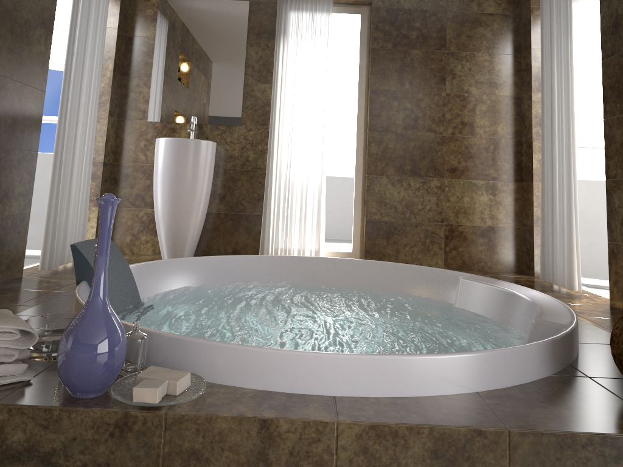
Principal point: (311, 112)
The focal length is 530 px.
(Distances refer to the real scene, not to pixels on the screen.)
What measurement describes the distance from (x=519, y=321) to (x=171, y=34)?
3452mm

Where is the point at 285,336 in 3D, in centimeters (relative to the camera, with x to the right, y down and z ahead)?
(-9, 75, 175)

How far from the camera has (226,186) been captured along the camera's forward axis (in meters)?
4.25

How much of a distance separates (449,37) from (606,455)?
3.73 meters

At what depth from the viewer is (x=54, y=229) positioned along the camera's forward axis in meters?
3.19

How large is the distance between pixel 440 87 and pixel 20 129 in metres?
3.09

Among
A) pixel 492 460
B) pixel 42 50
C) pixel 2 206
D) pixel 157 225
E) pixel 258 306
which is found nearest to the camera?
pixel 492 460

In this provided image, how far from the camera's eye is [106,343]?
42.2 inches

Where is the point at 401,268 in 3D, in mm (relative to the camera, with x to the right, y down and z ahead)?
(467, 812, 2739)

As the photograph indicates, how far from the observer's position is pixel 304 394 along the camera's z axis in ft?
3.75

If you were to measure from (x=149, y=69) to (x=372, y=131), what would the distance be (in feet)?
6.32

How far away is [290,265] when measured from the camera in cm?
282

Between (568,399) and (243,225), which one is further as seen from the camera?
(243,225)

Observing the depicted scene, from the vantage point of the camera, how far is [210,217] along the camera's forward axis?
422 centimetres

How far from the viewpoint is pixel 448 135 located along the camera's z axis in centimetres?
433

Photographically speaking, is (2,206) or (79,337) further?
(2,206)

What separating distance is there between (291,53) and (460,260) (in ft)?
7.09

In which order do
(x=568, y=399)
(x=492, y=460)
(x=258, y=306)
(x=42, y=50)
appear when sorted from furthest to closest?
(x=42, y=50), (x=258, y=306), (x=568, y=399), (x=492, y=460)

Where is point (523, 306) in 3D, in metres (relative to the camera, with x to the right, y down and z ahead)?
(0.81, 0.74, 2.00)

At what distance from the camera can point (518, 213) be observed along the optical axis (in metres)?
4.24

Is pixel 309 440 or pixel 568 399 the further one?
pixel 568 399

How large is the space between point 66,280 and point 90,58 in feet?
4.92

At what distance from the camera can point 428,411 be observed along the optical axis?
109 centimetres
